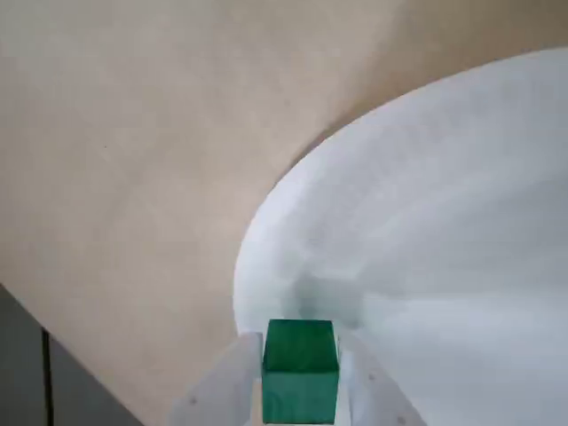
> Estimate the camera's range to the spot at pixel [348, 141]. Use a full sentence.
From the lens, the spot at pixel [348, 141] is about 6.6 centimeters away.
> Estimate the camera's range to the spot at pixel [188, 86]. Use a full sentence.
From the lens, the spot at pixel [188, 86] is about 7.9 centimeters away.
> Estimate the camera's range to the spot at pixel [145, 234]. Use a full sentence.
From the lens, the spot at pixel [145, 234] is about 11.4 centimeters away.
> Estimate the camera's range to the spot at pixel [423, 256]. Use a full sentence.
From the lens, the spot at pixel [423, 256] is about 7.7 centimeters away.
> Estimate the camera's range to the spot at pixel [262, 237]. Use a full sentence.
From the lens, the spot at pixel [262, 237] is about 9.0 centimeters away.
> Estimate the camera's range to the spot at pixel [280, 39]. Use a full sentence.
From the lens, the spot at pixel [280, 39] is about 6.6 centimeters away.
